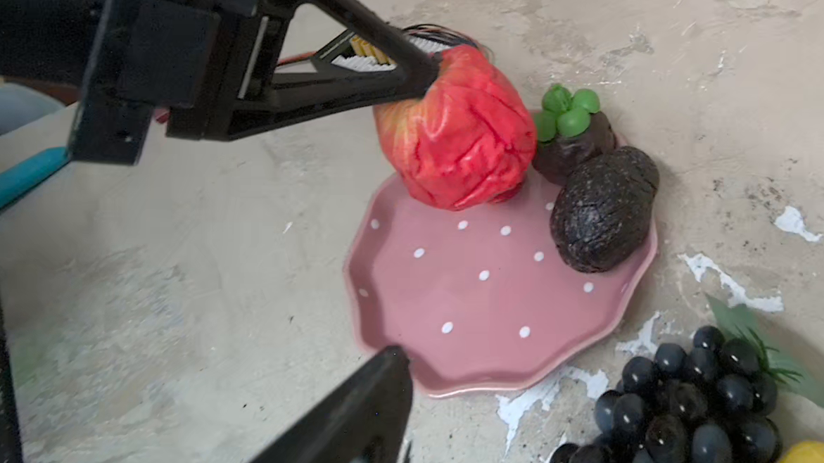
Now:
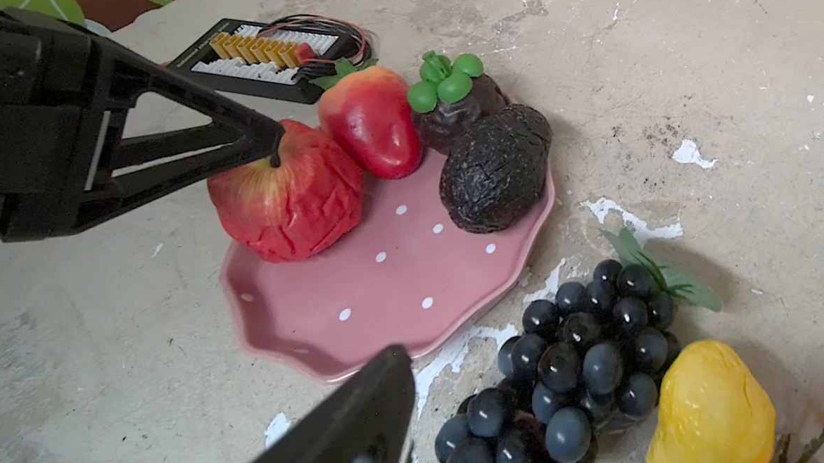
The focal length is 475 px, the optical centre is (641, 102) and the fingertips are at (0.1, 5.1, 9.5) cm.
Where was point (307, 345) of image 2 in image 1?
[412, 351]
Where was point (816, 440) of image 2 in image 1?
out of view
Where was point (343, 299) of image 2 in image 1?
[447, 311]
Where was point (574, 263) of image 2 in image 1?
[668, 319]
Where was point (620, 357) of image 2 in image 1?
[729, 443]
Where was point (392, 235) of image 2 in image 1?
[495, 254]
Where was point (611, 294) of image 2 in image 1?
[715, 367]
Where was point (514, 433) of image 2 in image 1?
out of view
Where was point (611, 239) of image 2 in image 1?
[710, 302]
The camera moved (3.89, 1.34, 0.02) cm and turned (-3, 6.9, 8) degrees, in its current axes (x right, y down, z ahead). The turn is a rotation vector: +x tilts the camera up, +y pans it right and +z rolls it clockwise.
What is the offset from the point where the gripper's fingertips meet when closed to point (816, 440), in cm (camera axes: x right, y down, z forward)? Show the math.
Match in image 1: out of view, so can't triangulate
Estimated depth ≈ 22.0 cm
Right of the camera ≈ 8.1 cm
Down from the camera ≈ 14.6 cm
Offset = (right, down, depth) - fingertips = (8.1, 14.6, 22.0) - (0.1, 5.1, 9.5) = (8.0, 9.5, 12.5) cm
Between the fingers? no
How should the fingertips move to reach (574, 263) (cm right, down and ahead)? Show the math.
Match in image 1: (668, 319)
Lens distortion: small
With the camera's turn undone = (668, 319) rotated by (3, -6.9, -8) degrees = (638, 287)
Parallax in x = 638 - 574 = 64 px
Pixels from centre = 638 - 641 = -3 px
Depth = (focal length × move right - pixels from centre × move ahead) / parallax = (475 × 3.89 - (-3) × 0.02) / 64 = (1847.75 - (-0.06)) / 64 = 1847.81 / 64 = 28.9 cm
Right of the camera ≈ -4.1 cm
Down from the camera ≈ 9.1 cm
Offset = (right, down, depth) - fingertips = (-4.1, 9.1, 28.9) - (0.1, 5.1, 9.5) = (-4.2, 4.0, 19.4) cm
Between the fingers? no
